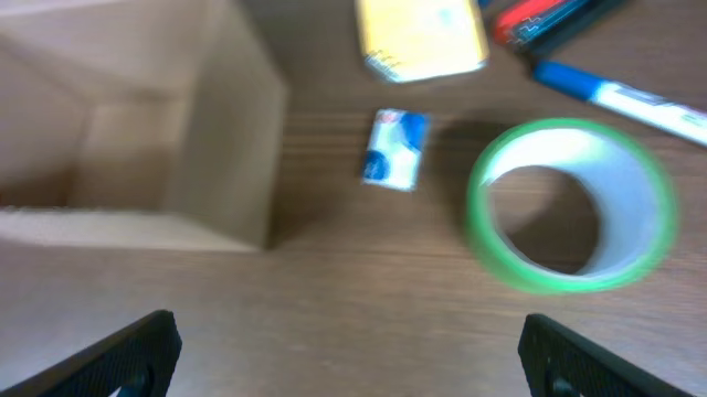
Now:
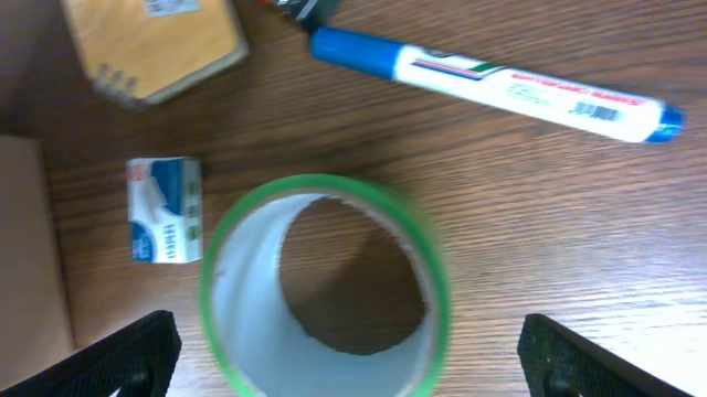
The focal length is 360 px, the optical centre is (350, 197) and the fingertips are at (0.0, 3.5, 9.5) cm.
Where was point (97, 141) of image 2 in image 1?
[339, 99]
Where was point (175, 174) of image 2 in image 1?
[421, 124]
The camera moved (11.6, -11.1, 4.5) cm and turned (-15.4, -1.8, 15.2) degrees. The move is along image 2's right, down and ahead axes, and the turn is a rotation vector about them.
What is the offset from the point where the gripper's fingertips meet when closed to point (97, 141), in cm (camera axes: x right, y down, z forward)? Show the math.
Same point in image 1: (339, 99)
Lens distortion: small
Corrected for the turn = (339, 99) rotated by (15.4, 1.8, -15.2) degrees = (308, -9)
Shift in x = 308 - 97 = 211 px
Pixels from centre = 308 - 350 = -42 px
Depth = (focal length * move right - pixels from centre * move ahead) / shift = (360 * 11.6 - (-42) * 4.5) / 211 = (4176 - (-189)) / 211 = 4365 / 211 = 20.7 cm
Right of the camera ≈ -14.7 cm
Down from the camera ≈ -3.2 cm
From the fingertips = (right, down, depth) - fingertips = (-14.7, -3.2, 20.7) - (0.0, 3.5, 9.5) = (-14.7, -6.7, 11.2) cm
Would closing now pinch that exact spot? no
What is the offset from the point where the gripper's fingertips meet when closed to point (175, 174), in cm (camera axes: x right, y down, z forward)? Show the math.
Same point in image 1: (421, 124)
Lens distortion: small
Corrected for the turn = (421, 124) rotated by (15.4, 1.8, -15.2) degrees = (403, -5)
Shift in x = 403 - 175 = 228 px
Pixels from centre = 403 - 350 = 53 px
Depth = (focal length * move right - pixels from centre * move ahead) / shift = (360 * 11.6 - 53 * 4.5) / 228 = (4176 - 238.5) / 228 = 3937.5 / 228 = 17.3 cm
Right of the camera = (x - centre x) * depth / focal length = (175 - 350) * 17.3 / 360 = -8.4 cm
Down from the camera = (y - centre y) * depth / focal length = (174 - 197) * 17.3 / 360 = -1.1 cm
From the fingertips = (right, down, depth) - fingertips = (-8.4, -1.1, 17.3) - (0.0, 3.5, 9.5) = (-8.4, -4.6, 7.8) cm
Would closing now pinch that exact spot? no
